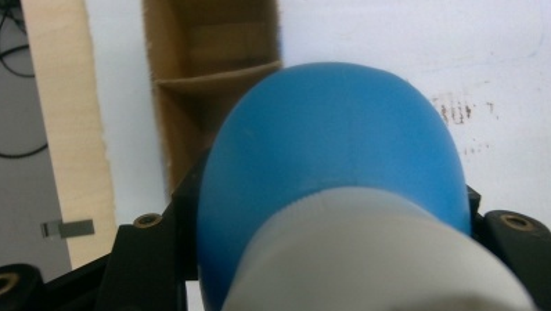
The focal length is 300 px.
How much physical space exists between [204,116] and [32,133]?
3.281ft

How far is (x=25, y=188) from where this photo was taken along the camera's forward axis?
1.058 metres

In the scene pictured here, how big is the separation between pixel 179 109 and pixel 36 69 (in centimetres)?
26.1

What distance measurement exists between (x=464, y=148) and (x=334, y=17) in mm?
251

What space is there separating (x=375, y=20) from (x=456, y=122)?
6.93 inches

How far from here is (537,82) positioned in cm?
40.6

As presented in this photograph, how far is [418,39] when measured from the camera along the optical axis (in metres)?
0.395

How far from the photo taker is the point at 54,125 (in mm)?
400

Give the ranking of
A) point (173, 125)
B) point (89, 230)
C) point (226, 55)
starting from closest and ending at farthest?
point (173, 125), point (226, 55), point (89, 230)

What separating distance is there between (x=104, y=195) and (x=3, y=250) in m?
1.032

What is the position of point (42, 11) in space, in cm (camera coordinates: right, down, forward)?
(-29.8, -18.4, 38.5)

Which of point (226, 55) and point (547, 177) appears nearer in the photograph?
point (226, 55)

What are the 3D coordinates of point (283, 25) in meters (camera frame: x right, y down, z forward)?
(0.010, -0.168, 0.386)

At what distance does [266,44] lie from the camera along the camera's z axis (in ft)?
1.237

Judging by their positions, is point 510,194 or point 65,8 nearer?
point 65,8

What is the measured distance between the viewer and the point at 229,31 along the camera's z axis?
382mm

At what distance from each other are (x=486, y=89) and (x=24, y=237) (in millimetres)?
1409

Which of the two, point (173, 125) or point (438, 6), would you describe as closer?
point (173, 125)

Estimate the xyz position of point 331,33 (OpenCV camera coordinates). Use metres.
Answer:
(0.073, -0.159, 0.389)

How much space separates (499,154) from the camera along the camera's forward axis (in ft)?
1.344

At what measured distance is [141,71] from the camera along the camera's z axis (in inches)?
15.38

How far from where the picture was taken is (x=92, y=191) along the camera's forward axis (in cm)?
40.8

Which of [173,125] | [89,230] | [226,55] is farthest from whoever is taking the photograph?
[89,230]
